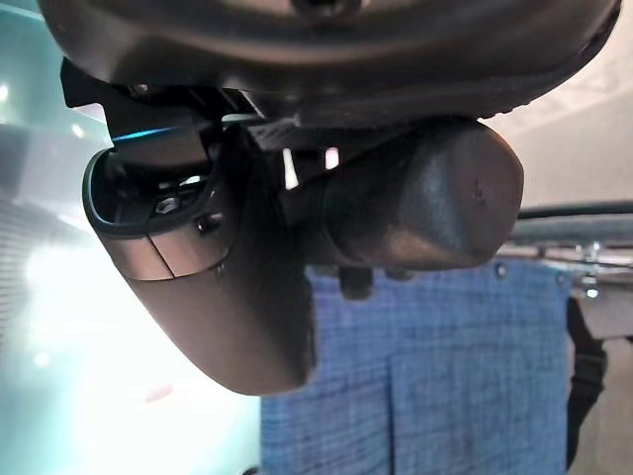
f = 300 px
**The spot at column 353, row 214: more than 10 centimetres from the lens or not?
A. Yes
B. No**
B

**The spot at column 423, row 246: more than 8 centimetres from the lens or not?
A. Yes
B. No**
B

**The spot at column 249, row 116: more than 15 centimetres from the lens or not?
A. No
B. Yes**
A

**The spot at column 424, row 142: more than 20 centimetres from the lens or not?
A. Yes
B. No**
B

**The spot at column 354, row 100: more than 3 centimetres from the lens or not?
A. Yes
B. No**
A

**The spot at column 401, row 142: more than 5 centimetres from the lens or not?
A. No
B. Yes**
B

